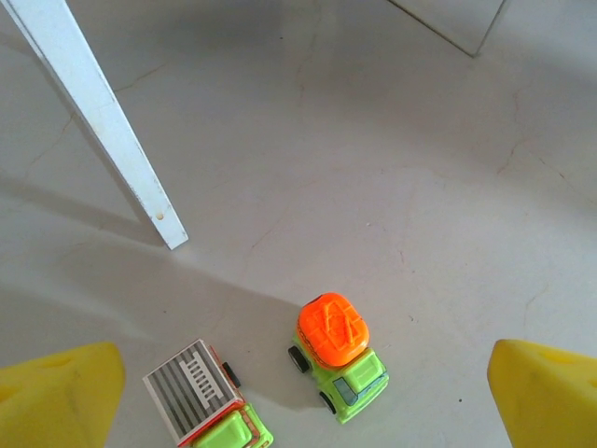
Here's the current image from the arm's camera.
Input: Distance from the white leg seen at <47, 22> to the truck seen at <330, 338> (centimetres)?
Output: It's about 13.7 centimetres.
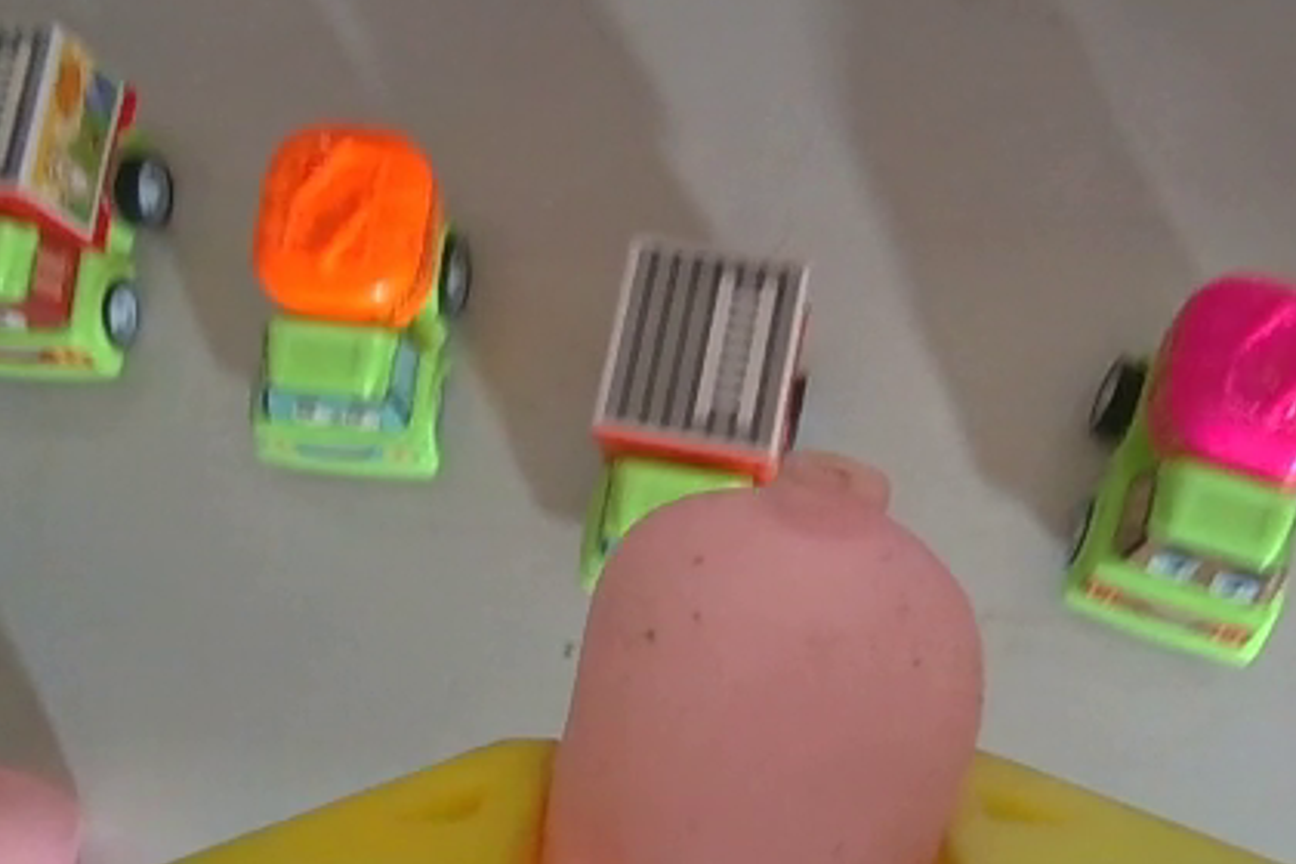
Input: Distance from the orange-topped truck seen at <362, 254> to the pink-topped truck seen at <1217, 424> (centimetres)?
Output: It's about 12.2 centimetres.
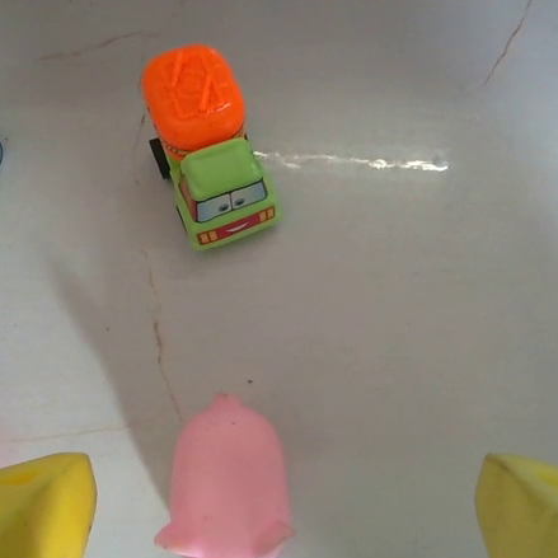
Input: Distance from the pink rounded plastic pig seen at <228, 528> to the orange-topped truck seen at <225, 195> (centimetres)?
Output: It's about 8.6 centimetres.
